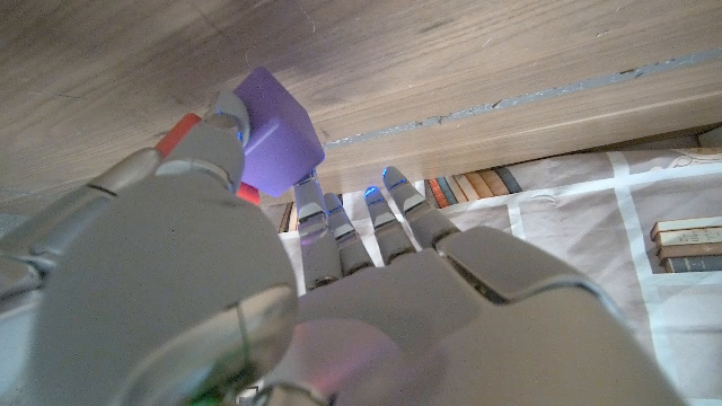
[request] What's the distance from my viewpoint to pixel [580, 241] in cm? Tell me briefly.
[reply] Somewhere near 43.1 centimetres.
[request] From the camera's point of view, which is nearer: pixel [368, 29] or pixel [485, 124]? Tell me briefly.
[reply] Pixel [368, 29] is nearer.
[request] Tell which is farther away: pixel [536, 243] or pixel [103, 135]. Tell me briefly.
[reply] Pixel [536, 243] is further away.
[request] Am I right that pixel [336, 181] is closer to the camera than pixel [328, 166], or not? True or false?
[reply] False.
